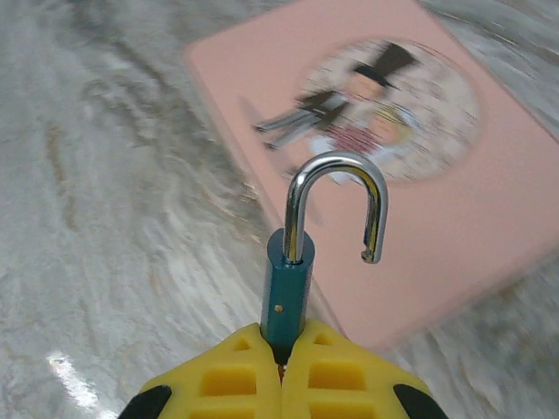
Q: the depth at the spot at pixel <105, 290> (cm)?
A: About 27.9 centimetres
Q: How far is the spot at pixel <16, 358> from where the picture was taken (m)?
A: About 0.262 metres
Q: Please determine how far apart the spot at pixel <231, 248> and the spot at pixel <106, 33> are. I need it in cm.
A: About 29.0 centimetres
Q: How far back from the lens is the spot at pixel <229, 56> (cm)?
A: About 25.5 centimetres
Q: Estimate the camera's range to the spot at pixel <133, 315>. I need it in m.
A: About 0.271 metres
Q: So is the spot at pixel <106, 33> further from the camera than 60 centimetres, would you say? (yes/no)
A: No
